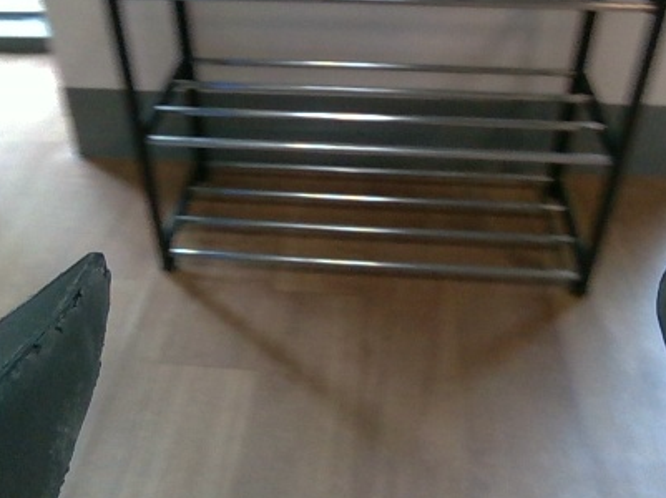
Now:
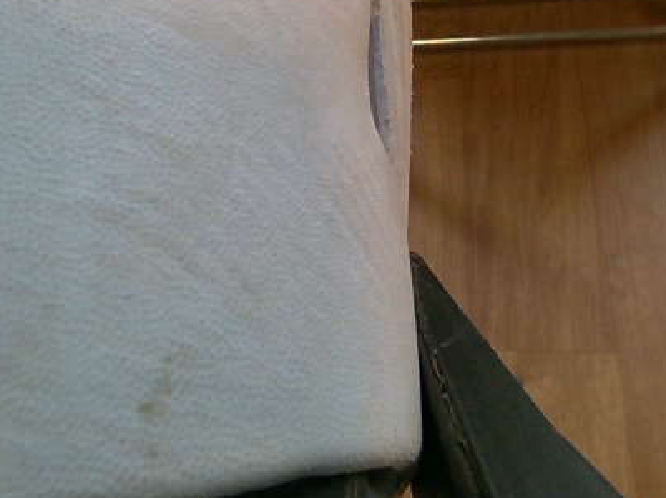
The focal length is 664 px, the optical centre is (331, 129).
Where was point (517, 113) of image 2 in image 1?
[407, 328]
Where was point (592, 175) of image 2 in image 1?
[464, 383]
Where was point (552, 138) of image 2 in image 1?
[434, 351]
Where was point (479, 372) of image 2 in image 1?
on the gripper
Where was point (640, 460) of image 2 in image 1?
out of view
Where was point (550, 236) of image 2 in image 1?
[428, 432]
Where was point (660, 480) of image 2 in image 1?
out of view
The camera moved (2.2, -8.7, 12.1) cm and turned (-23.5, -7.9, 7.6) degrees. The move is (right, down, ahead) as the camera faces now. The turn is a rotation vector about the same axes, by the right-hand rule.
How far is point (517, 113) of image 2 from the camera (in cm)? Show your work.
Same point in image 1: (407, 328)
Lens distortion: small
With the camera's turn undone = (407, 328) rotated by (23.5, 7.9, -7.6) degrees = (506, 34)
Shift in y = 34 − 113 = -79 px
Pixels from centre = 34 − 129 = -95 px
Depth = (focal length × move down − pixels from centre × move ahead) ÷ shift = (664 × (-8.7) − (-95) × 12.1) ÷ (-79) = (-5776.8 − (-1149.5)) ÷ (-79) = -4627.3 ÷ (-79) = 58.6 cm
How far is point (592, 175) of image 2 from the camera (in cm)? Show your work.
Same point in image 1: (464, 383)
Lens distortion: small
With the camera's turn undone = (464, 383) rotated by (23.5, 7.9, -7.6) degrees = (566, 79)
Shift in y = 79 − 175 = -96 px
Pixels from centre = 79 − 129 = -50 px
Depth = (focal length × move down − pixels from centre × move ahead) ÷ shift = (664 × (-8.7) − (-50) × 12.1) ÷ (-96) = (-5776.8 − (-605)) ÷ (-96) = -5171.8 ÷ (-96) = 53.9 cm
